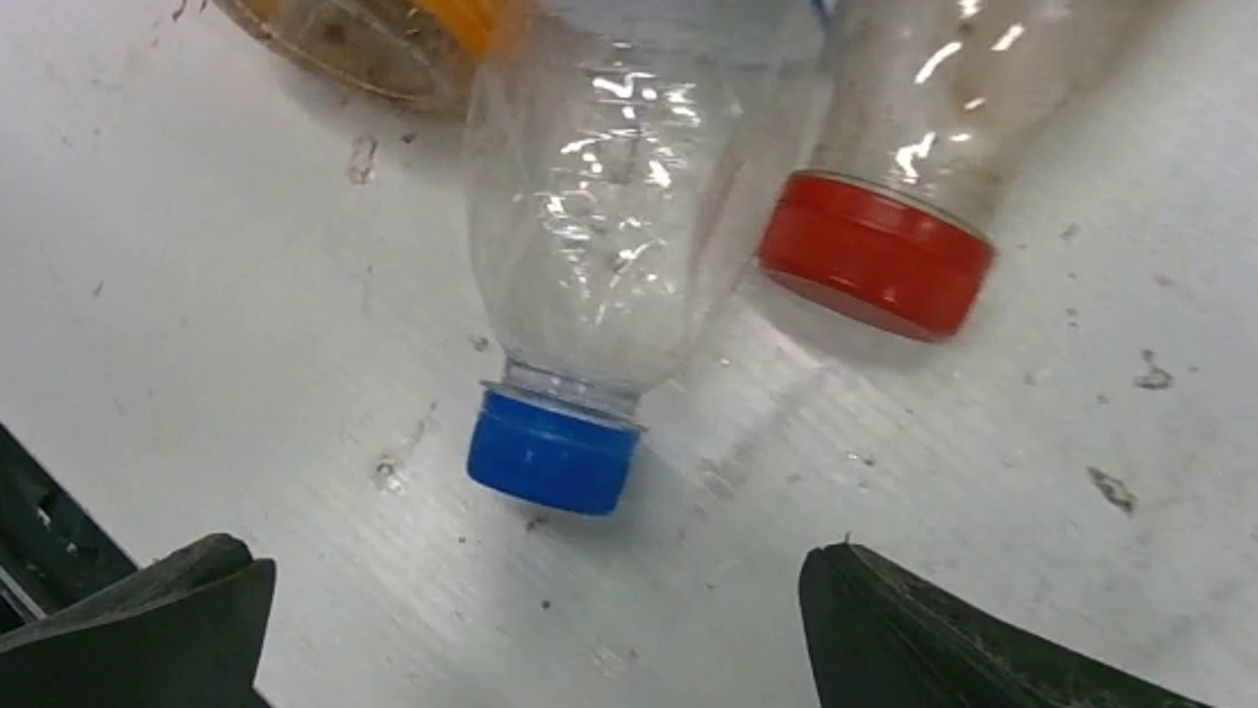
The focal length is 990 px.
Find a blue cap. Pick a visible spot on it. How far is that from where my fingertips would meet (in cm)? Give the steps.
Where the fingertips would meet: pixel (531, 560), depth ≈ 14.9 cm
Blue cap: pixel (548, 457), depth ≈ 17.4 cm
Ahead = object depth − fingertip depth = 17.4 − 14.9 = 2.5 cm
Right of the fingertips ≈ 0.2 cm
Down from the fingertips ≈ -1.5 cm
Straight-line distance = √(ahead² + right² + down²) = √(2.5² + 0.2² + (-1.5)²) = 2.9 cm
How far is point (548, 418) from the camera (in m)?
0.173
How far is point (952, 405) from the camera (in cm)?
19.9
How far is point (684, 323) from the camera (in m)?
0.181
